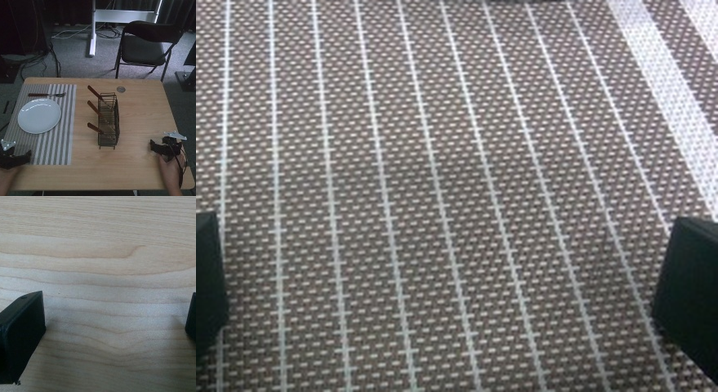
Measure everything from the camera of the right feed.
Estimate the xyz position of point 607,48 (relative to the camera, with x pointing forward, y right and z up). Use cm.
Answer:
(13.7, 4.3, 4.2)

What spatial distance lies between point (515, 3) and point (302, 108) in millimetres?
73

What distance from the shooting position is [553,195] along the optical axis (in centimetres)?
11.1

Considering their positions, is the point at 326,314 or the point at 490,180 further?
the point at 490,180

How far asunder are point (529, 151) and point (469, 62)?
0.105 ft

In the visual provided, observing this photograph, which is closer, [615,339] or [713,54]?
[615,339]

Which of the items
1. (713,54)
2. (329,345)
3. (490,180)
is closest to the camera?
(329,345)

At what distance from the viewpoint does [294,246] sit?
9.6 centimetres

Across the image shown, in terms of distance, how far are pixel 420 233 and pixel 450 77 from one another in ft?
0.156

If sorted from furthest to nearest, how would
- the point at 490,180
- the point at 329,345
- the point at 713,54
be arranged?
the point at 713,54 > the point at 490,180 > the point at 329,345

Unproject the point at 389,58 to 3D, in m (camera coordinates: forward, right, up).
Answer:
(0.126, -0.019, 0.038)

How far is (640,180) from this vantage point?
117 millimetres

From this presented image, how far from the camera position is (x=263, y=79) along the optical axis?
0.384 ft

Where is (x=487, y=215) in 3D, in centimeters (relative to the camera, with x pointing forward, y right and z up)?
(10.7, 0.7, -0.5)

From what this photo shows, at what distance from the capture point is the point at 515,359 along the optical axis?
9.2cm

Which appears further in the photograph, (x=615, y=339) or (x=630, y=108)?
(x=630, y=108)

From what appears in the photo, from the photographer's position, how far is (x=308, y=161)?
107 mm

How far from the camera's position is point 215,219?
0.254 feet

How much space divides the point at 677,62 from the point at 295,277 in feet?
0.393

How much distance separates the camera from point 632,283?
0.339 ft

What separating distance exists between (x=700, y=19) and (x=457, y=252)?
108 millimetres

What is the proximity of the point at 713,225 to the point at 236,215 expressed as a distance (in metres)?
0.096

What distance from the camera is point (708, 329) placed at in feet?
0.258
